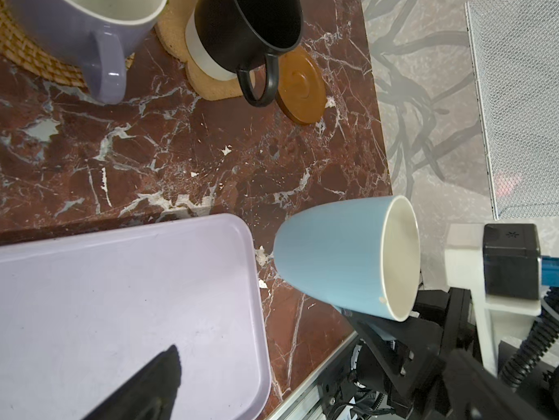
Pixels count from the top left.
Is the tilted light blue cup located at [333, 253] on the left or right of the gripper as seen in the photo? right
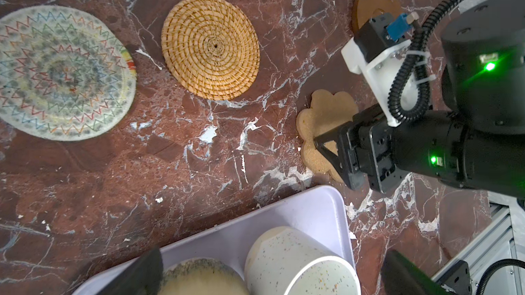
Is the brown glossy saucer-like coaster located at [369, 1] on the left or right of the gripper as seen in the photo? right
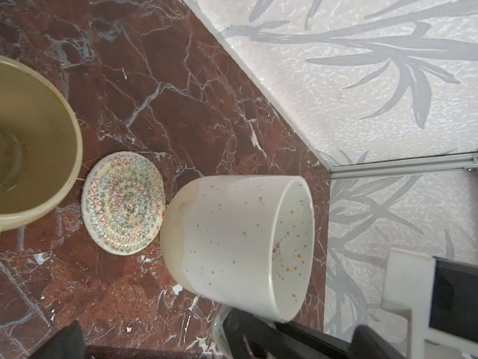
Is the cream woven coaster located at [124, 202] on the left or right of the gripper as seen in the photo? left
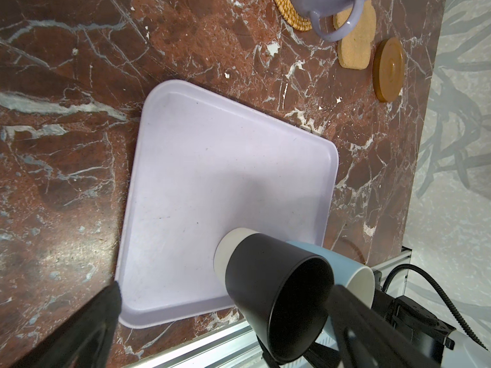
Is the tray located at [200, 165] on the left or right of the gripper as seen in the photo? left
